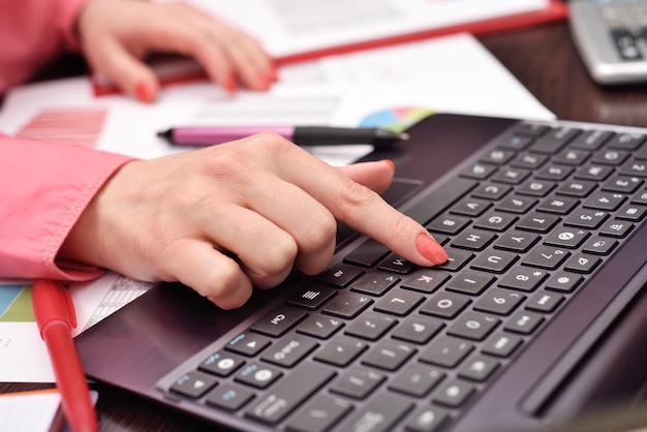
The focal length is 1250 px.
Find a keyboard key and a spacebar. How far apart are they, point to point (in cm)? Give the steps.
Keyboard key: at (287, 394), depth ≈ 50.2 cm
Spacebar: at (439, 199), depth ≈ 64.1 cm
Gap in the image plane ≈ 10.9 cm
Depth gap = 64.1 - 50.2 = 13.9 cm
Total distance = sqrt(gap in the image plane^2 + depth gap^2) = sqrt(10.9^2 + 13.9^2) = 17.7 cm
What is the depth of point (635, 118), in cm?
75.1
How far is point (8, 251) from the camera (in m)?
0.629
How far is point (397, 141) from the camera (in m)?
0.724
